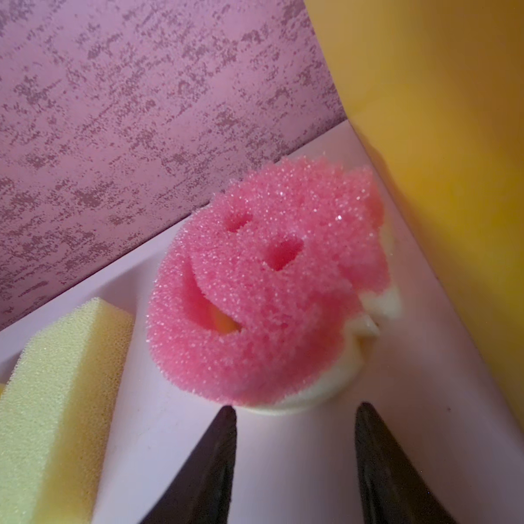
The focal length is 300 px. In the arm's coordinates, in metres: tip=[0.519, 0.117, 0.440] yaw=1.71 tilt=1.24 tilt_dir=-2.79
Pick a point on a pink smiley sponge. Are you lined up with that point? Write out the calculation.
Pink smiley sponge: at (251, 350)
Going straight down, the gripper lands at: (312, 434)
Error right in the image ≈ -0.005 m
Error up in the image ≈ 0.018 m
Image right, in the arm's axes = (cos(yaw), sin(yaw)) = (cos(1.71), sin(1.71)) = (-0.139, 0.990)
Image up, in the arm's axes = (-sin(yaw), cos(yaw)) = (-0.990, -0.139)
Move = error right · image right + error up · image up = -0.005 · (-0.139, 0.990) + 0.018 · (-0.990, -0.139) = (-0.017, -0.007) m
Target = tip + move = (0.519, 0.117) + (-0.017, -0.007) = (0.502, 0.110) m
Distance to move = √((-0.017)² + (-0.007)²) = 0.018 m
Lined up (within 0.02 m)? 0.018 < 0.02, so yes
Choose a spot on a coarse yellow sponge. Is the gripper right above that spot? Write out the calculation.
Coarse yellow sponge: at (32, 474)
Going straight down, the gripper lands at: (312, 434)
Error right in the image ≈ -0.120 m
Error up in the image ≈ -0.006 m
Image right, in the arm's axes = (cos(yaw), sin(yaw)) = (cos(1.71), sin(1.71)) = (-0.139, 0.990)
Image up, in the arm's axes = (-sin(yaw), cos(yaw)) = (-0.990, -0.139)
Move = error right · image right + error up · image up = -0.120 · (-0.139, 0.990) + (-0.006) · (-0.990, -0.139) = (0.023, -0.118) m
Target = tip + move = (0.519, 0.117) + (0.023, -0.118) = (0.542, -0.001) m
Distance to move = √(0.023² + (-0.118)²) = 0.120 m
Lined up (within 0.02 m)? 0.120 ≥ 0.02, so no
